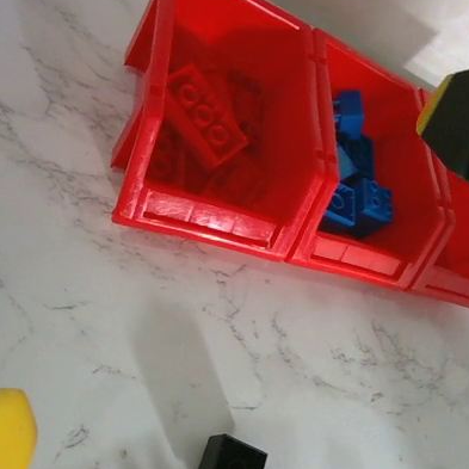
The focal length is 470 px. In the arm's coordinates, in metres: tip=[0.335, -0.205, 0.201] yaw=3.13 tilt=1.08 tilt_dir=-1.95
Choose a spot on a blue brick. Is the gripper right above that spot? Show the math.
Blue brick: pixel (349, 106)
Where the gripper would land: (62, 460)
Gap right in the image ≈ 0.166 m
Gap up in the image ≈ 0.285 m
Image right, in the arm's axes = (cos(yaw), sin(yaw)) = (cos(3.13), sin(3.13)) = (-1.000, 0.012)
Image up, in the arm's axes = (-sin(yaw), cos(yaw)) = (-0.012, -1.000)
Move = gap right * image right + gap up * image up = 0.166 * (-1.000, 0.012) + 0.285 * (-0.012, -1.000) = (-0.169, -0.283) m
Target = tip + move = (0.335, -0.205) + (-0.169, -0.283) = (0.166, -0.488) m
Distance to move = sqrt((-0.169)^2 + (-0.283)^2) = 0.330 m
Lined up (within 0.02 m)? 0.330 >= 0.02, so no
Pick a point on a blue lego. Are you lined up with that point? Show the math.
Blue lego: pixel (372, 196)
Where the gripper would land: (62, 460)
Gap right in the image ≈ 0.195 m
Gap up in the image ≈ 0.210 m
Image right, in the arm's axes = (cos(yaw), sin(yaw)) = (cos(3.13), sin(3.13)) = (-1.000, 0.012)
Image up, in the arm's axes = (-sin(yaw), cos(yaw)) = (-0.012, -1.000)
Move = gap right * image right + gap up * image up = 0.195 * (-1.000, 0.012) + 0.210 * (-0.012, -1.000) = (-0.198, -0.208) m
Target = tip + move = (0.335, -0.205) + (-0.198, -0.208) = (0.137, -0.413) m
Distance to move = sqrt((-0.198)^2 + (-0.208)^2) = 0.287 m
Lined up (within 0.02 m)? 0.287 >= 0.02, so no
